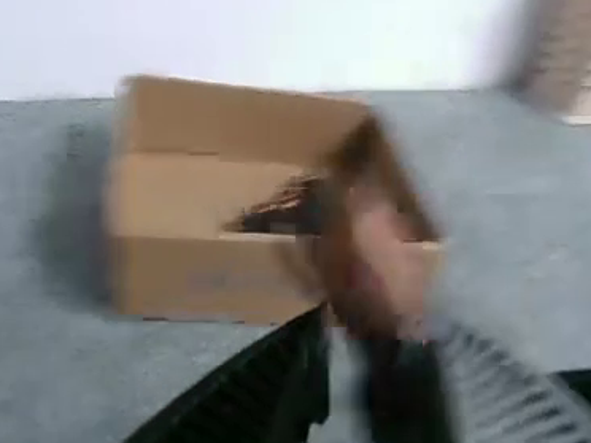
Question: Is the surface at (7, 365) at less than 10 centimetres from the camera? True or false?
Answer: false

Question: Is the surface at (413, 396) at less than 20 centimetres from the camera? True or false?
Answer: true

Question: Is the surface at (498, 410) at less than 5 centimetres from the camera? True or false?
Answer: false

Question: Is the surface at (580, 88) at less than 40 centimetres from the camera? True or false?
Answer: false

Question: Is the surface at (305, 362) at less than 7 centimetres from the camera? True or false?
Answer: false

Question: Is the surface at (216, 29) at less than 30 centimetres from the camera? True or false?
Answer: false

